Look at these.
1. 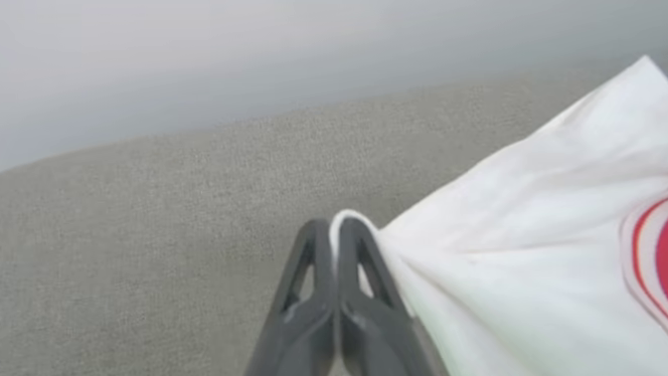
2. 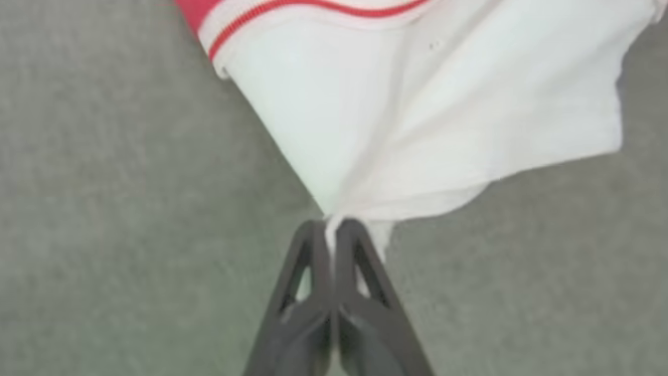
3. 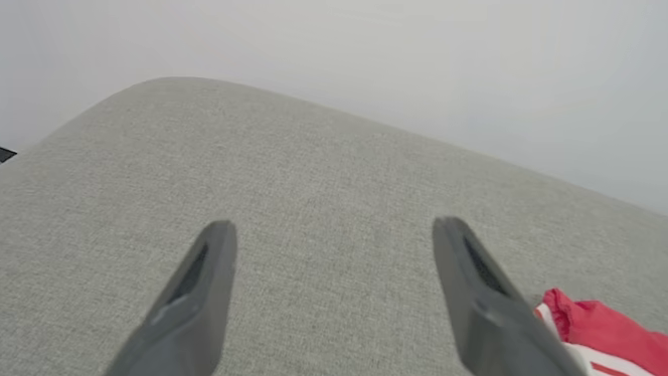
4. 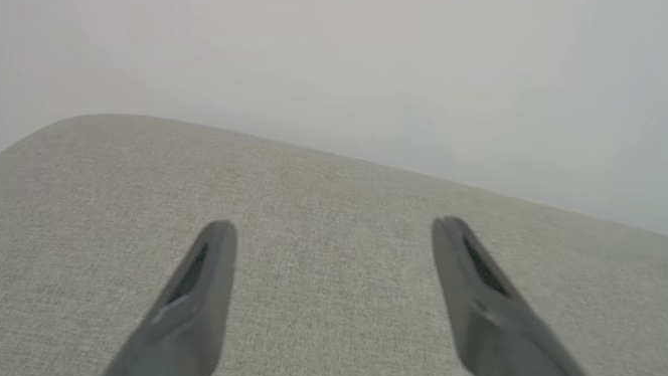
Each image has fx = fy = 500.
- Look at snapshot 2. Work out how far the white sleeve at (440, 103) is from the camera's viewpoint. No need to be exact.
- around 0.16 m
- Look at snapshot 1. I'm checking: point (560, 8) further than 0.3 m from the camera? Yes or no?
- yes
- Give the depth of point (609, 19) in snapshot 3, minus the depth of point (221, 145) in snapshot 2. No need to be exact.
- 0.36 m
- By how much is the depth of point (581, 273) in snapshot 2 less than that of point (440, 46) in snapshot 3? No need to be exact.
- 0.42 m
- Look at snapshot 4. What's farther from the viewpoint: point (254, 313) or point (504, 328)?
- point (254, 313)
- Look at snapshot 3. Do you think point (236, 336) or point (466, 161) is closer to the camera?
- point (236, 336)
